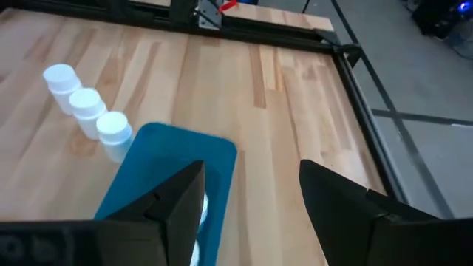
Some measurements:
Query: A puck slides from the bottle at (87, 104) horizontally toward the right border of the image. Will it go over the image's central vertical line?
Result: Yes
Query: Which direction, right or left, do you sweep the cap at (114, 128) to get it closer to the gripper, as the camera sees it?
Result: Right
Query: Sorting the image centre and the cap at (114, 128) by x ascending, which comes first, the centre or the object?
Result: The object
